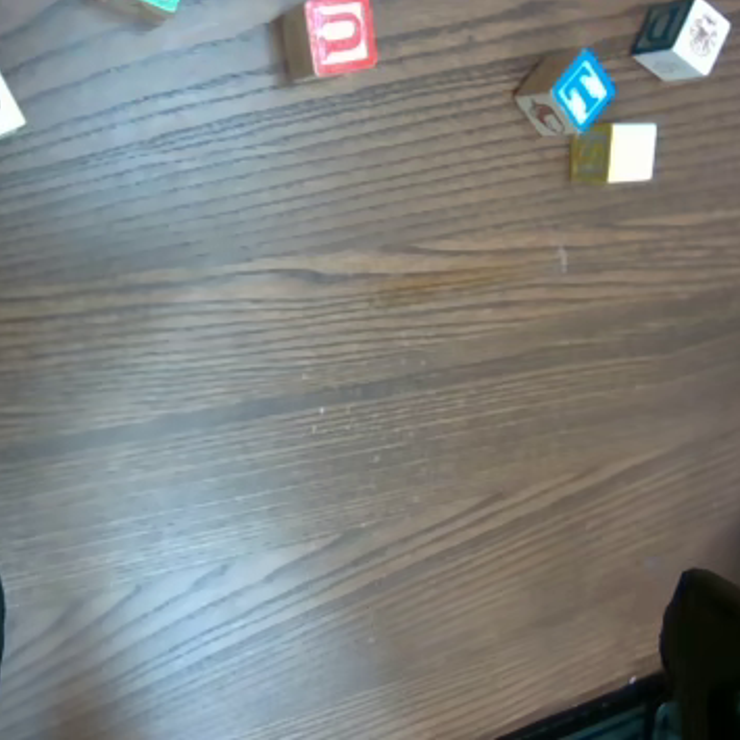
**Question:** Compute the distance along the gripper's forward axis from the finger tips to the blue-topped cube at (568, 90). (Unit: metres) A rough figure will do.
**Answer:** 0.29 m

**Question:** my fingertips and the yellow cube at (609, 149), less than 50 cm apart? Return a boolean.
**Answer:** True

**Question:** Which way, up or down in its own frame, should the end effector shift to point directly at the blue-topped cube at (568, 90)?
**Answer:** Up

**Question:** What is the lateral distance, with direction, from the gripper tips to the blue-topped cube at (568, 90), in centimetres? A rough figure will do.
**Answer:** Right: 13 cm

